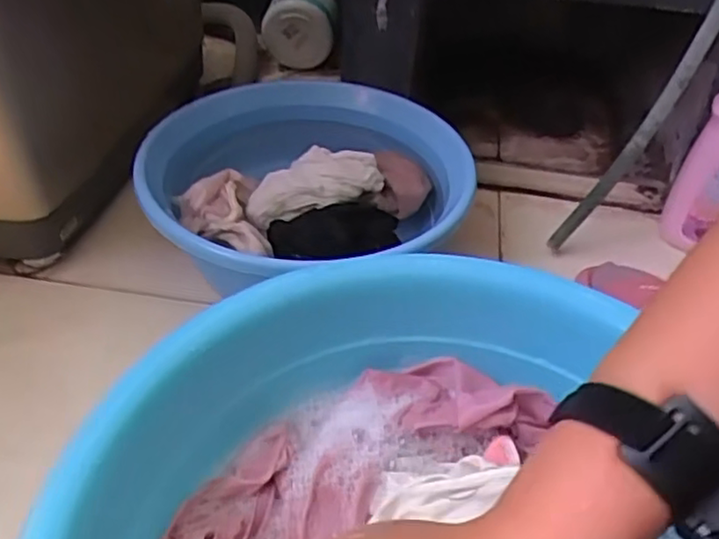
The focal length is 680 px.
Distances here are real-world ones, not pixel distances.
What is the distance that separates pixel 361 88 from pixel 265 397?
0.431 metres

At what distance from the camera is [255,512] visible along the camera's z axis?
46.3 cm

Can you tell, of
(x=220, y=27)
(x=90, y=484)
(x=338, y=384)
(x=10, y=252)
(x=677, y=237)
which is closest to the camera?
(x=90, y=484)

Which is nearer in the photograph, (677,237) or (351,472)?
(351,472)

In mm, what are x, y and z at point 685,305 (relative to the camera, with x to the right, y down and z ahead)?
(141, 15, 296)

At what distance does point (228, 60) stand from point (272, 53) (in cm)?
9.7

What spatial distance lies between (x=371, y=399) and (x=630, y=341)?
0.831 feet

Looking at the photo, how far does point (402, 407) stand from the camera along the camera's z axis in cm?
51.9

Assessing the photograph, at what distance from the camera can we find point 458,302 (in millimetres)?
522

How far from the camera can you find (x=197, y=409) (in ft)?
1.526

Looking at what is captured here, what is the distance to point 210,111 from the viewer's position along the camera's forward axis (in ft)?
2.533

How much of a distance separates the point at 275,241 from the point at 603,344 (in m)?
0.313

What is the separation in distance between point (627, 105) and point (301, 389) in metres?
0.760

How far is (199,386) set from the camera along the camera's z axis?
1.505 feet

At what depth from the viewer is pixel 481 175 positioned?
0.871 meters

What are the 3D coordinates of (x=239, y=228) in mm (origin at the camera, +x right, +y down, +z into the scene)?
(-118, -40, 672)

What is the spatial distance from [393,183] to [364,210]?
0.195ft

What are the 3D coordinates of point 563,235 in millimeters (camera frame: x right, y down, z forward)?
(235, -39, 784)

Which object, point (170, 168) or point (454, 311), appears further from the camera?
point (170, 168)

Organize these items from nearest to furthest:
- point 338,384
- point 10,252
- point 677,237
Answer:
point 338,384 < point 10,252 < point 677,237

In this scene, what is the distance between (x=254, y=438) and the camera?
0.507 m

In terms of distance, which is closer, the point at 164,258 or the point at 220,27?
the point at 164,258

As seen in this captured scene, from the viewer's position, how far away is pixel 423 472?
0.484 m
